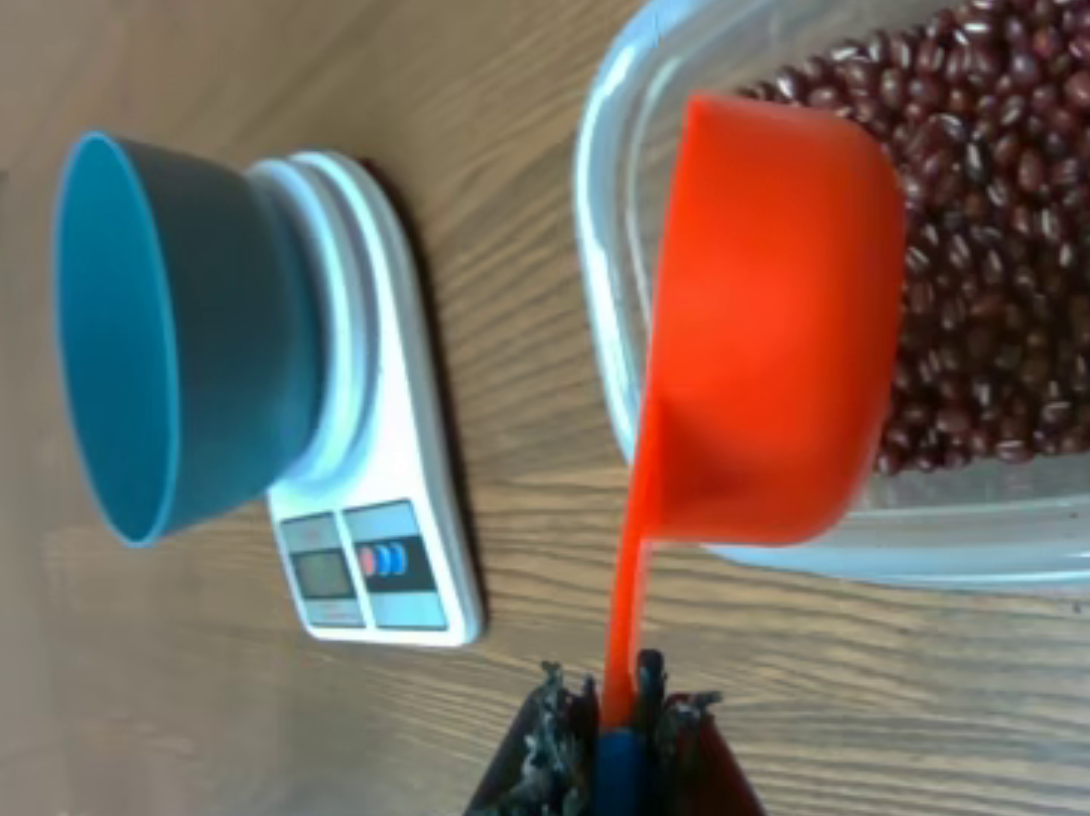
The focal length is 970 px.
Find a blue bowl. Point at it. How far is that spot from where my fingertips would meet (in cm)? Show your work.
Where the fingertips would meet: at (642, 743), depth ≈ 9.5 cm
Blue bowl: at (186, 284), depth ≈ 33.2 cm
Ahead = object depth - fingertip depth = 33.2 - 9.5 = 23.7 cm
Right of the fingertips ≈ -15.8 cm
Down from the fingertips ≈ -7.1 cm
Distance = sqrt(ahead^2 + right^2 + down^2) = sqrt(23.7^2 + (-15.8)^2 + (-7.1)^2) = 29.4 cm
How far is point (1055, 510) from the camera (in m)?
0.14
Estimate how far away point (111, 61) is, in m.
0.71
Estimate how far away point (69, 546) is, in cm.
92.9
